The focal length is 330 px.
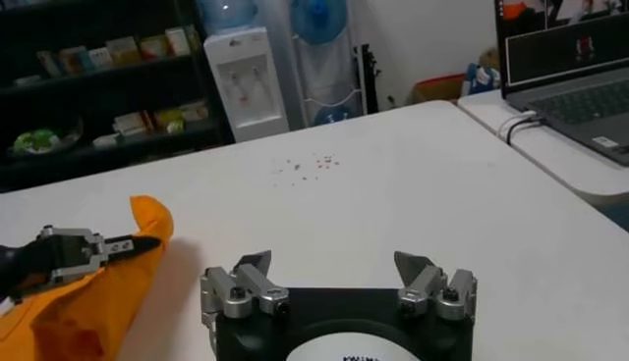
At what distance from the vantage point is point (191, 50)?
1.556 meters

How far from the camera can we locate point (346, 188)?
49.1cm

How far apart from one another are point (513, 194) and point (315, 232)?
259mm

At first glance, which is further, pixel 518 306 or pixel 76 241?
pixel 518 306

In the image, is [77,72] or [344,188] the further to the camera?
[77,72]

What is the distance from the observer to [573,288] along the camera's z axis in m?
0.299

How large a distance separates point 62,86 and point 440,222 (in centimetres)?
218.9

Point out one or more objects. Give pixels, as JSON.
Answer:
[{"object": "shirt", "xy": [88, 305]}]

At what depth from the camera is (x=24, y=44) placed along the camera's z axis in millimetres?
1692

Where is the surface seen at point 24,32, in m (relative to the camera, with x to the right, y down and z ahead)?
(-1.510, -0.776, 1.663)

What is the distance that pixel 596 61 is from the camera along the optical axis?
2.001 ft

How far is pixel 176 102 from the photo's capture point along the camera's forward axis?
1.911 meters

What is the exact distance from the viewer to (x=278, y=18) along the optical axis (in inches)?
68.90

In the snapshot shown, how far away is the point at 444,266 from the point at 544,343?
0.105 metres

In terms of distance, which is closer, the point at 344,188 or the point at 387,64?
the point at 344,188

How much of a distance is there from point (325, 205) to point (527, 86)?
0.465 meters

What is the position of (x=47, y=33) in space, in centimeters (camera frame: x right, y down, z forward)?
(-140.6, -78.1, 168.0)

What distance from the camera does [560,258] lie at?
1.073 ft
